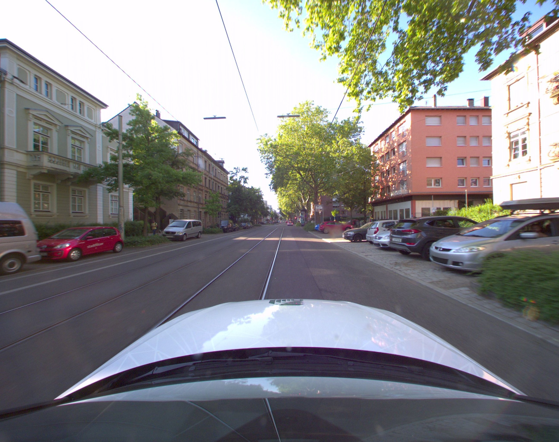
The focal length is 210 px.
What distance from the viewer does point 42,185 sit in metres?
13.8

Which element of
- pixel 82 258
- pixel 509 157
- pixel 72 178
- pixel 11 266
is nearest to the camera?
pixel 11 266

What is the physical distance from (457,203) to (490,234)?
96.6ft

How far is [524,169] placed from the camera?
49.1 ft

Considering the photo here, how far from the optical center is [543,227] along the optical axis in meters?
5.71

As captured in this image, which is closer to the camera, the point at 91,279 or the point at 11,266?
the point at 91,279

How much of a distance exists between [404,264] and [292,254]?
4.36m

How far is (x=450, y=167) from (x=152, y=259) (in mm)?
35531

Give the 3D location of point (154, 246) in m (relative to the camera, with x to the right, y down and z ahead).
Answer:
(-9.02, 1.85, 14.63)

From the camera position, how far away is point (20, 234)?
23.9ft

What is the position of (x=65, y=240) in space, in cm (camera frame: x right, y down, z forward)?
(-970, 90, 928)

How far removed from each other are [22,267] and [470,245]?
14143 millimetres

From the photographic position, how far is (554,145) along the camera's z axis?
1248 cm

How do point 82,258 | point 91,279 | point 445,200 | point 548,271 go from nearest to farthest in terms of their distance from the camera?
1. point 548,271
2. point 91,279
3. point 82,258
4. point 445,200

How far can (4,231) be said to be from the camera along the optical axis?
6.91m

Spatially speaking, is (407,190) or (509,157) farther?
(407,190)

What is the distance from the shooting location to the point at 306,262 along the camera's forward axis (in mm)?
7655

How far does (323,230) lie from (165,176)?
17730 millimetres

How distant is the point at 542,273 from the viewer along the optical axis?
324 centimetres

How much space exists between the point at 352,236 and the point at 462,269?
375 inches

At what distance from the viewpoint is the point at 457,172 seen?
93.4 ft

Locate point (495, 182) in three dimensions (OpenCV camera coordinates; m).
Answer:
(17.46, -3.07, 17.25)

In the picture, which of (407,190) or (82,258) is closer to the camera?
(82,258)
